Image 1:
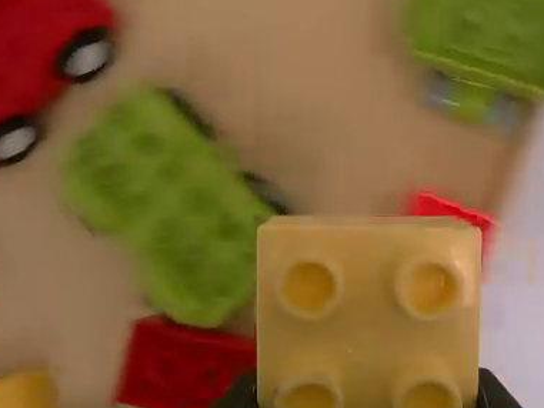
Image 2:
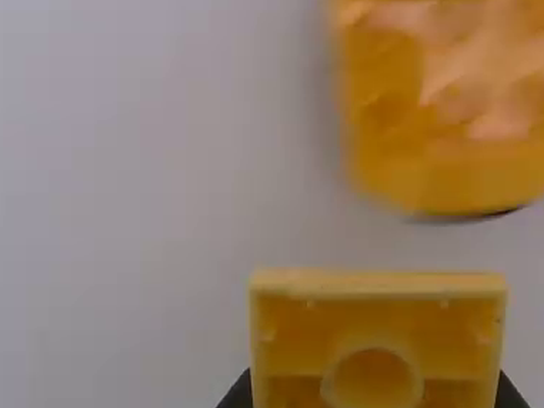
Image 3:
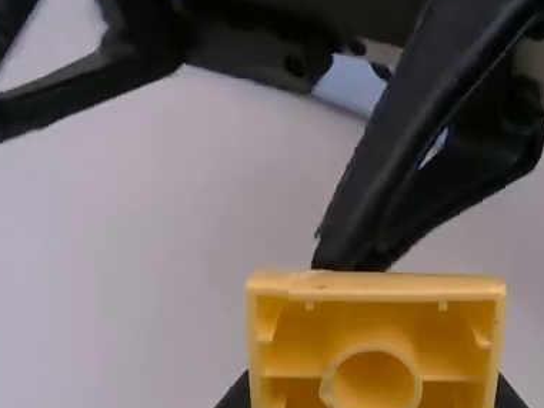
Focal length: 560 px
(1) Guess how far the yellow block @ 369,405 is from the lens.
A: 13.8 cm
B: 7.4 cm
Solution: B
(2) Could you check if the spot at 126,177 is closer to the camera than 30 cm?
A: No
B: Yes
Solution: A
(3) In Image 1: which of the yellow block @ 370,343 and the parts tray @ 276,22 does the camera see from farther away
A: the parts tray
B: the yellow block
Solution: A
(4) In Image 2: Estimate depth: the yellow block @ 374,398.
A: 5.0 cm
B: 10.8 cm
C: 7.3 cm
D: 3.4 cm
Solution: C
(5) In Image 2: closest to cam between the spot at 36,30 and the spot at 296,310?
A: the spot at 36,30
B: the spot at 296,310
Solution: B
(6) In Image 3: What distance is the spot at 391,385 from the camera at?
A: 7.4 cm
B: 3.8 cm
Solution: A
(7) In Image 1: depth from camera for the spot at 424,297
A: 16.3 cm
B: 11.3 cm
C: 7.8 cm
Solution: C
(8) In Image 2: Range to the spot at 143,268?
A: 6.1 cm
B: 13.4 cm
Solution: B
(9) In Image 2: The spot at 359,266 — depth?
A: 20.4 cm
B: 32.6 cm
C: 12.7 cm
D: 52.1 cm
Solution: C
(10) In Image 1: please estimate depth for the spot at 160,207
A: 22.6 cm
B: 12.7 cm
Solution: A
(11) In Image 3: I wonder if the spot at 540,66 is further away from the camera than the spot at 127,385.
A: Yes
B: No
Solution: B
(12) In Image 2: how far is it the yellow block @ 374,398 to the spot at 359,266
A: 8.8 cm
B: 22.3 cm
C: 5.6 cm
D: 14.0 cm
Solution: C
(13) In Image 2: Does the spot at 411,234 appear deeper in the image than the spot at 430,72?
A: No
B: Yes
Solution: B
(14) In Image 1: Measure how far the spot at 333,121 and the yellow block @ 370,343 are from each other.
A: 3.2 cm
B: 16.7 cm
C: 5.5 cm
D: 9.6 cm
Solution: B
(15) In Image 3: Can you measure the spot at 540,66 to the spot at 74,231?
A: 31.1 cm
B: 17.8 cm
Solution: A
